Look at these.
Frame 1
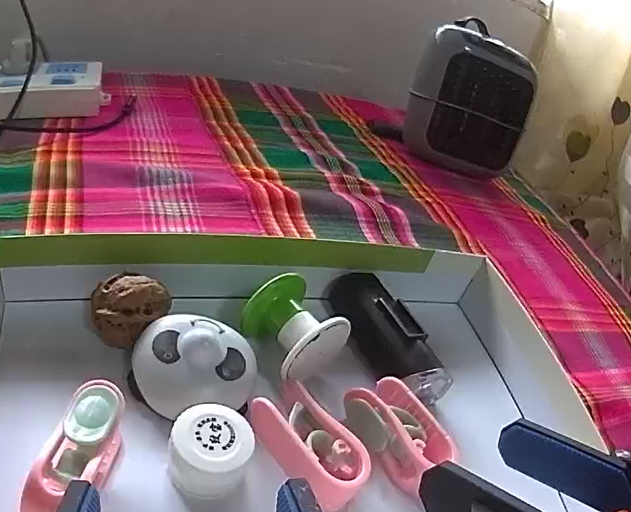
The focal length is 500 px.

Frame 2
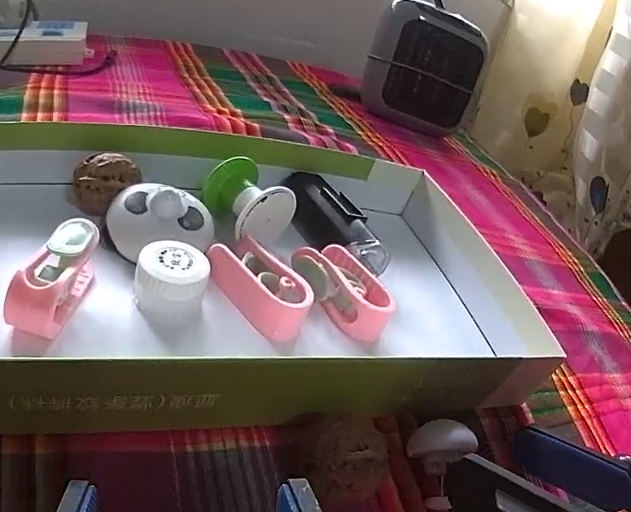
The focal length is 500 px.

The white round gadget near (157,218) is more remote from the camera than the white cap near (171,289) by 0.026 meters.
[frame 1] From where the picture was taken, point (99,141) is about 0.313 meters away.
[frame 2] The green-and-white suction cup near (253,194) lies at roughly 0.218 meters from the camera.
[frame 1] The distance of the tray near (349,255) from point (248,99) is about 0.281 meters.
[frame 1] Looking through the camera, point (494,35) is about 0.656 meters away.
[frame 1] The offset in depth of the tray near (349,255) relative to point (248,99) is -0.227 meters.
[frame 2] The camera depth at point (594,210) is 0.617 meters.
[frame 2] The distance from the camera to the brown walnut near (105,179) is 0.200 meters.
